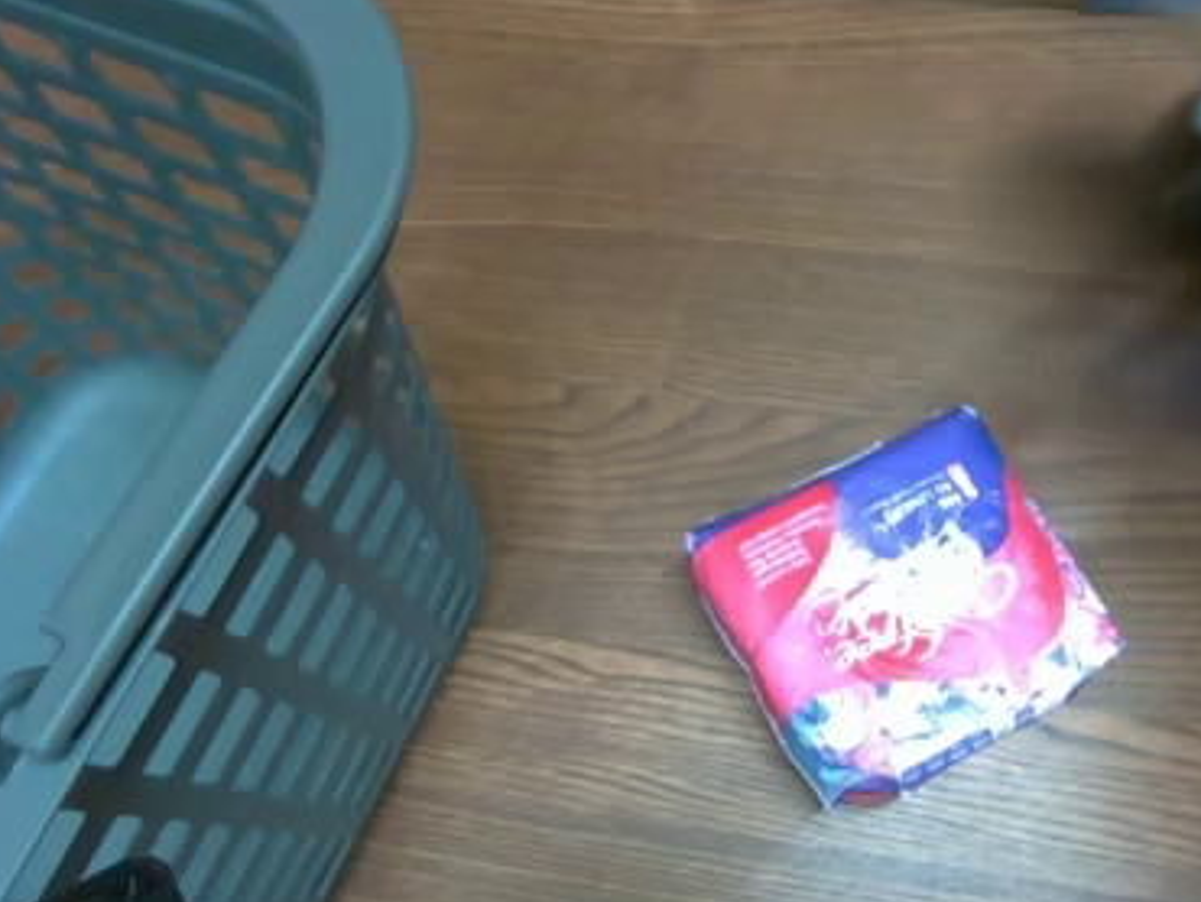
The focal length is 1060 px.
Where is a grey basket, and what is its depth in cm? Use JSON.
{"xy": [34, 692], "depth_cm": 18.0}
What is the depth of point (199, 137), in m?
0.29
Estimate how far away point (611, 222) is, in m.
0.54
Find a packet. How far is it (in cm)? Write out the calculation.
Location: (903, 608)
Endpoints: (753, 686), (1046, 524)
Apparent span = √((1046 - 753)² + (686 - 524)²) = 335 px
Actual span ≈ 13.0 cm
Distance = focal length × actual span / apparent span = 1060 × 13.0 / 335 = 41.1 cm
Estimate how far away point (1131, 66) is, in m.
0.55
